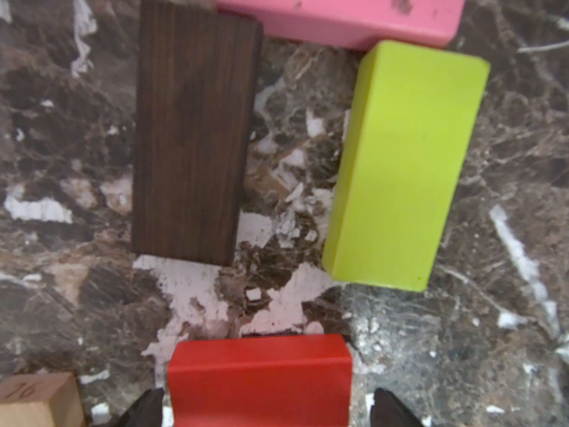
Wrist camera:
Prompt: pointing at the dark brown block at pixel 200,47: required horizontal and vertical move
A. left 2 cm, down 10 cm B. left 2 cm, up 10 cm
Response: B

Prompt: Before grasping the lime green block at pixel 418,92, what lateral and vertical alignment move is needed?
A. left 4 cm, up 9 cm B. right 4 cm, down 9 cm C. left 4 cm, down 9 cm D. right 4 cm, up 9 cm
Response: D

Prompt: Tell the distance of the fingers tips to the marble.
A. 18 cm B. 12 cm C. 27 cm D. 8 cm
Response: B

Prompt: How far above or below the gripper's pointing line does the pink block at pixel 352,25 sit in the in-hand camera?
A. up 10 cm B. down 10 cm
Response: A

